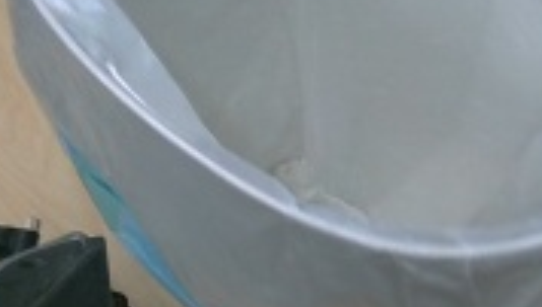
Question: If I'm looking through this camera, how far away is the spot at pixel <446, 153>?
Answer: 35.6 cm

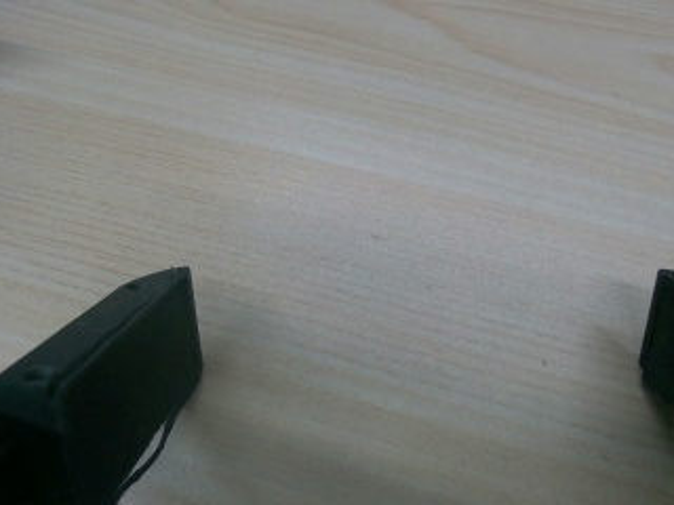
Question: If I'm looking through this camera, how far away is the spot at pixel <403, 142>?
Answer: 12.3 cm

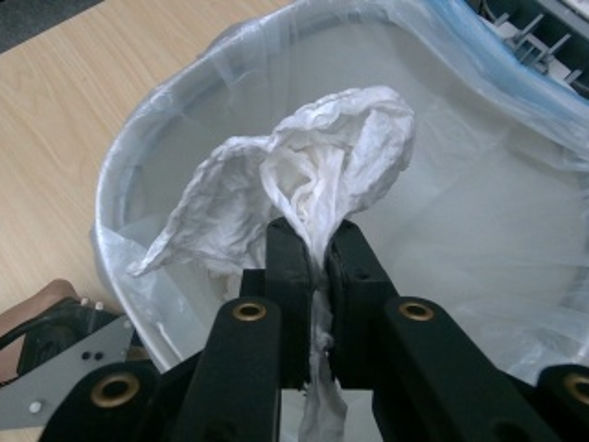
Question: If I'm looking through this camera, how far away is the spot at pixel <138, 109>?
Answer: 16.3 cm

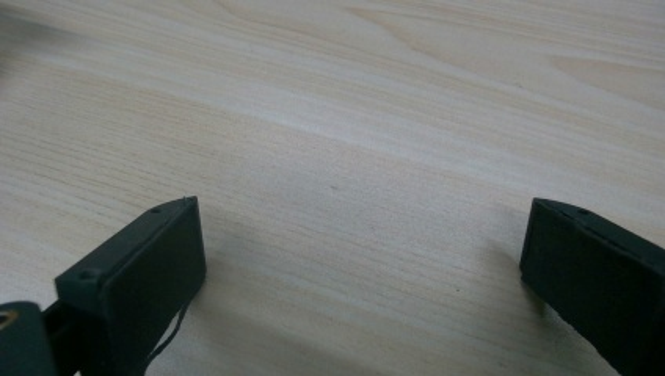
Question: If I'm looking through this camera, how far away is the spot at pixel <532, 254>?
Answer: 8.1 cm

